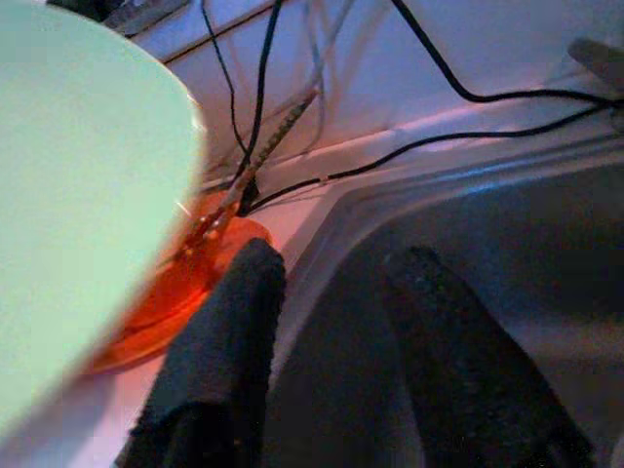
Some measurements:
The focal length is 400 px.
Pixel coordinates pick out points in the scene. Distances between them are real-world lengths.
the point at (237, 194) to the point at (440, 65) straight line:
20.0 cm
nearer of the point at (202, 143) and the point at (567, 75):
the point at (202, 143)
sensor-to-point at (175, 52) distance:
45.1 cm
the point at (440, 65) depth (from camera):
32.4 cm
estimated depth of the point at (408, 93):
40.4 cm
the point at (237, 194) camera distance:
32.5 cm
